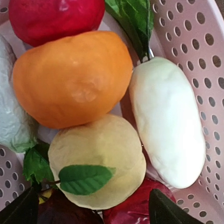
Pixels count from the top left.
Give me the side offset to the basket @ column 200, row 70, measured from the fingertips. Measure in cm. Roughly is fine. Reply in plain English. Maybe 8 centimetres right.
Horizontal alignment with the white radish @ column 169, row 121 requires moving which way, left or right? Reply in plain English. Right.
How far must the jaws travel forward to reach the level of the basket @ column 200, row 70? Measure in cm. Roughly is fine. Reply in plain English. 4 centimetres.
